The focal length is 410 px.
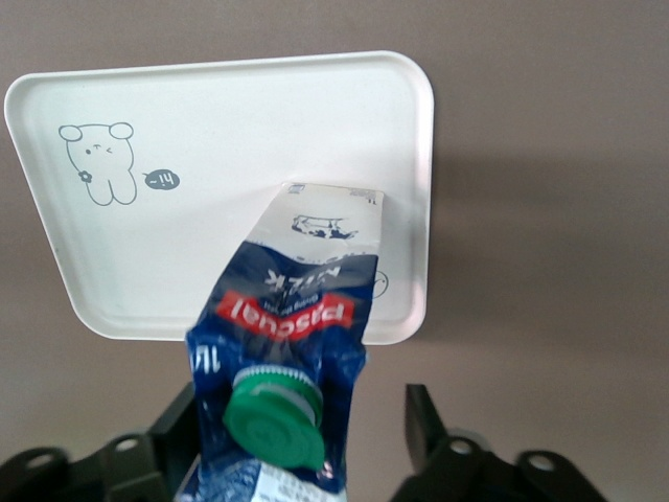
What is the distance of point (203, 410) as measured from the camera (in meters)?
0.127

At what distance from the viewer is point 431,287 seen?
325 millimetres

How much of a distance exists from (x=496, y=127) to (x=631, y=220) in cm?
12.2

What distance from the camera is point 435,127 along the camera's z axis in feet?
0.913

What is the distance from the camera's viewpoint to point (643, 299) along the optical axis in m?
0.311

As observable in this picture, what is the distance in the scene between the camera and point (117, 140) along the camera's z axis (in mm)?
305

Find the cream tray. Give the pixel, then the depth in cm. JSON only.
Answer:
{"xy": [209, 137], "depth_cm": 29.7}

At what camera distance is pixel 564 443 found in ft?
1.223

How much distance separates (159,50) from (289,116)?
0.099m

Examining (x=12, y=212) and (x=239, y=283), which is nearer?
(x=239, y=283)

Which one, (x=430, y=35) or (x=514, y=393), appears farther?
(x=514, y=393)

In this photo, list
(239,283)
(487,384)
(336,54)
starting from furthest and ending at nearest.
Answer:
1. (487,384)
2. (336,54)
3. (239,283)

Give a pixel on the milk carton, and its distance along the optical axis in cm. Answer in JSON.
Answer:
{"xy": [287, 314], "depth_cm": 13.9}

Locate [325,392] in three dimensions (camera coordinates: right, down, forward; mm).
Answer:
(-4, 43, 124)

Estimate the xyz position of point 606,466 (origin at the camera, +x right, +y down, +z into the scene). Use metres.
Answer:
(0.255, 0.203, 0.379)

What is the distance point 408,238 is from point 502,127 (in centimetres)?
10.1

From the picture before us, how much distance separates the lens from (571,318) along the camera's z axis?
323 mm

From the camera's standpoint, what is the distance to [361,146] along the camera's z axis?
288 mm

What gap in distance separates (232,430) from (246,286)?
4.8 centimetres
